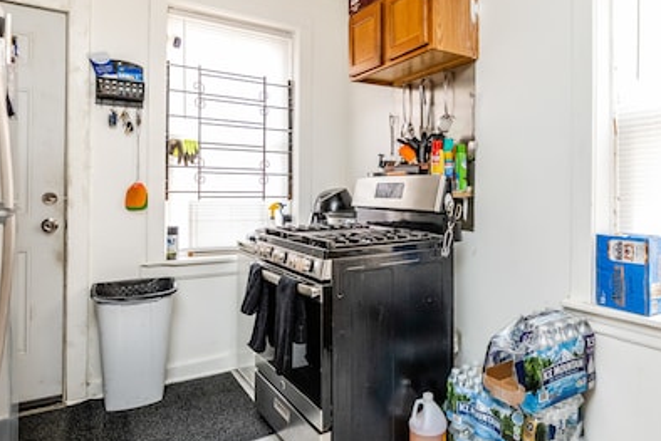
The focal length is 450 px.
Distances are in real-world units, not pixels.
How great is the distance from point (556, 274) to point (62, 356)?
2.82m

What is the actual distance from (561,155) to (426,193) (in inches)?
28.3

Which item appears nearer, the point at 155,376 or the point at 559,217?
the point at 559,217

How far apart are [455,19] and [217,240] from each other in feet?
7.22

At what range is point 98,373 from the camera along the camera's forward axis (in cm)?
305

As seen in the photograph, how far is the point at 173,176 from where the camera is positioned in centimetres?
326

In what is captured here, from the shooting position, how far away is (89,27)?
9.56 ft

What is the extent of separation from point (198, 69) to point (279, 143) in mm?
741

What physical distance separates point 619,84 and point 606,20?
0.28m

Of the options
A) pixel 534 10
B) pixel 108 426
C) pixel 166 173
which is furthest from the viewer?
pixel 166 173

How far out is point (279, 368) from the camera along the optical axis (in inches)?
83.5

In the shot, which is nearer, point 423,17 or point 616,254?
point 616,254

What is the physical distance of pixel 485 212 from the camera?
2306 mm

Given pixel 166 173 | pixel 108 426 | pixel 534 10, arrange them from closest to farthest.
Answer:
pixel 534 10
pixel 108 426
pixel 166 173

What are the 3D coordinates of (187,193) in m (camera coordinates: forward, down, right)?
(3.31, -0.19, -0.95)

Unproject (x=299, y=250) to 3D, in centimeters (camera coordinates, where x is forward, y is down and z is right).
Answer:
(212, 13, -12)

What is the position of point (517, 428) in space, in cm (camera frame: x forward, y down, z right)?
(166, 79, 72)

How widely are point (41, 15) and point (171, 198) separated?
4.09 feet

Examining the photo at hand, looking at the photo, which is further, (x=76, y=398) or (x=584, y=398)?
(x=76, y=398)

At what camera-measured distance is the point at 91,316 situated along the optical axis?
3.00 meters

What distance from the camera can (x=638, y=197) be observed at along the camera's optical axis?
171cm

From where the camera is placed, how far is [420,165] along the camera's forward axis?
8.54 feet

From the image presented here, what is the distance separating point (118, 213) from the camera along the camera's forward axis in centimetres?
304
